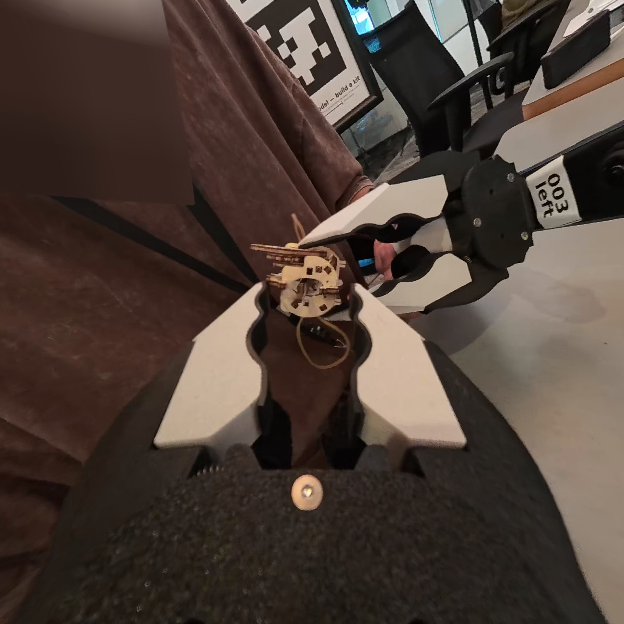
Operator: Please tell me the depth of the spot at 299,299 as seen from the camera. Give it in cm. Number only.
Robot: 14.5
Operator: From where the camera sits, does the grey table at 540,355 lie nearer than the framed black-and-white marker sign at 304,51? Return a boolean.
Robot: True
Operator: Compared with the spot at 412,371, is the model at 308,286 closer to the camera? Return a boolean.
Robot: False
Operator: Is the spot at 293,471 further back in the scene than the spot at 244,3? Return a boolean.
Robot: False
